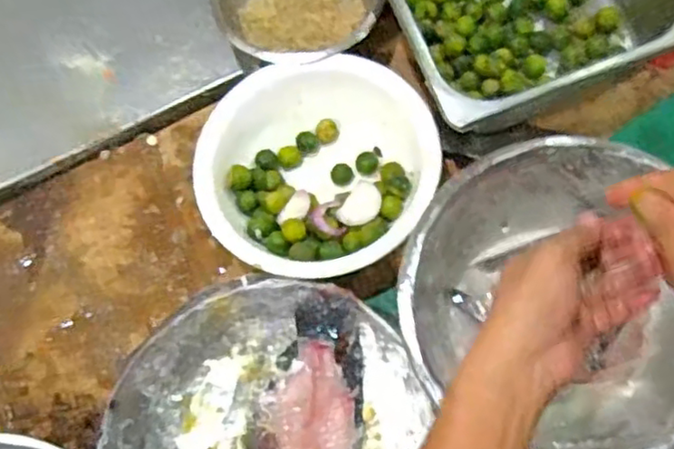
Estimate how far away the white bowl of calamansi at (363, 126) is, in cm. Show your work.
Edges: (192, 166), (442, 166)
Physical size ≈ 25.1 cm
Size in the image = 442 - 192 = 250 px
Focal length ≈ 660 px
Depth = focal length * physical size / size in the image = 660 * 25.1 / 250 = 66.3 cm
